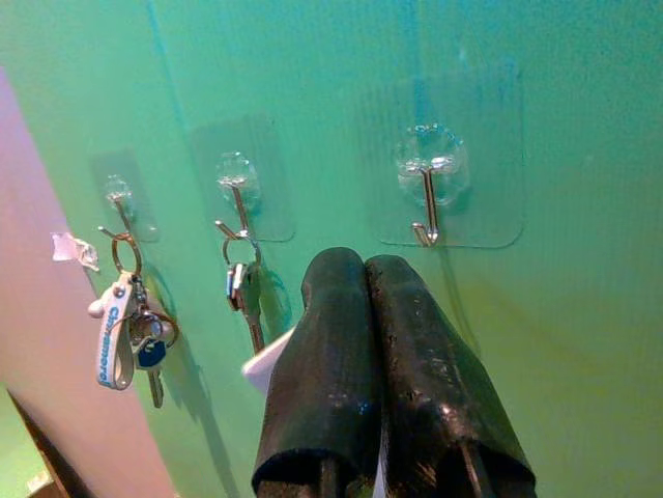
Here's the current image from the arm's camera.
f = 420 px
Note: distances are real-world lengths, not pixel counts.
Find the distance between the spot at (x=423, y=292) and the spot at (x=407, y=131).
3.0 in
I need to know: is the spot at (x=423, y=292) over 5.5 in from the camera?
No
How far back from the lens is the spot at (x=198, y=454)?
13.2 in
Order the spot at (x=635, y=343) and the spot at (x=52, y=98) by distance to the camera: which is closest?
The spot at (x=635, y=343)
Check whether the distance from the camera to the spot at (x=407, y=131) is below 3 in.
No
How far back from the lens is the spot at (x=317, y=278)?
3.3 in
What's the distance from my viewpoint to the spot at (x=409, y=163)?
5.6 in
